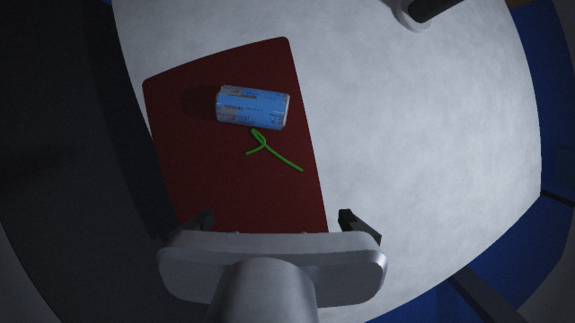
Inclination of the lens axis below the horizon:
79 degrees
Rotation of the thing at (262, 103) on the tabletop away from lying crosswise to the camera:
10 degrees
